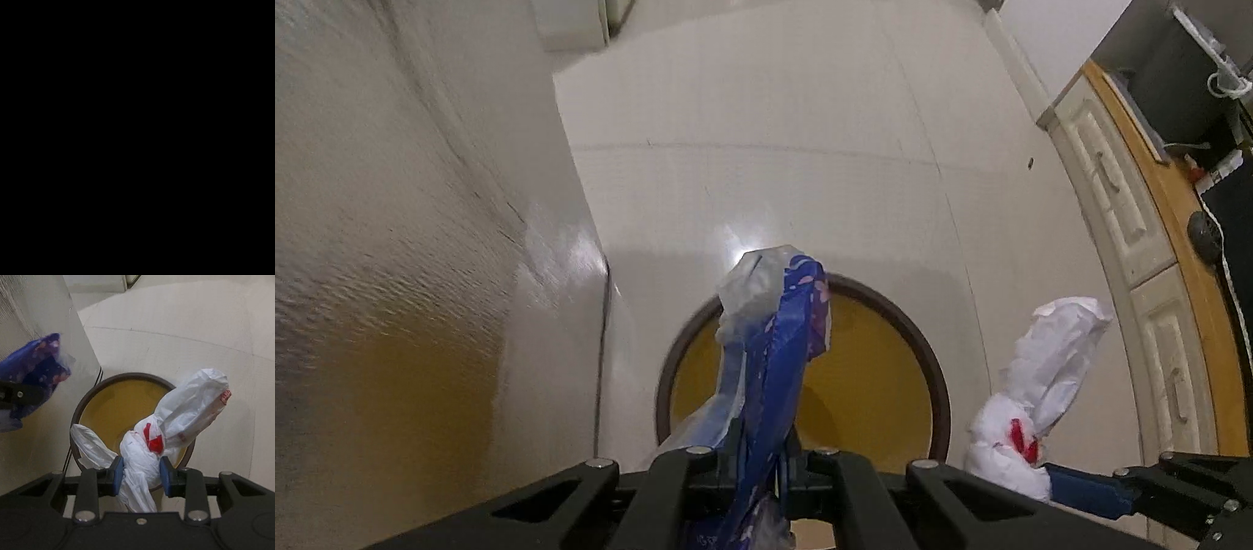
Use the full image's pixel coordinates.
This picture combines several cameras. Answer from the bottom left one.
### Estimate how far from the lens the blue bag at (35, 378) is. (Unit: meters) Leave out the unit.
0.18

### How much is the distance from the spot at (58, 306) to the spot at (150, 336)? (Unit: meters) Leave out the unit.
0.49

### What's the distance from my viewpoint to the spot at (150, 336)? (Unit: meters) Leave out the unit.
0.78

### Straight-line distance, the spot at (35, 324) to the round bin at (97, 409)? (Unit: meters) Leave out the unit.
0.24

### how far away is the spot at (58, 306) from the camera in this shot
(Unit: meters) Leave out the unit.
0.36

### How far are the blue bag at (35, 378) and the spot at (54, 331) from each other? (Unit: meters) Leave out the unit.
0.26

